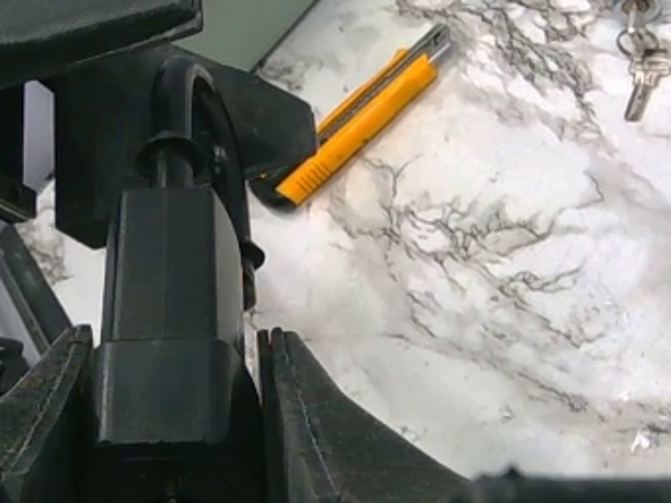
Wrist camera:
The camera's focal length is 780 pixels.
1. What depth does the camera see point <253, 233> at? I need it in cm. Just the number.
46.9
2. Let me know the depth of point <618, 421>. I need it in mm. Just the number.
316
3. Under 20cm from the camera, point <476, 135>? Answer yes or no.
No
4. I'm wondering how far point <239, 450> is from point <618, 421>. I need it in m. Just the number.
0.242
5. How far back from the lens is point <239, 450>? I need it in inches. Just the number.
4.3
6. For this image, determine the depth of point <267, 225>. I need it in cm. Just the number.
46.6
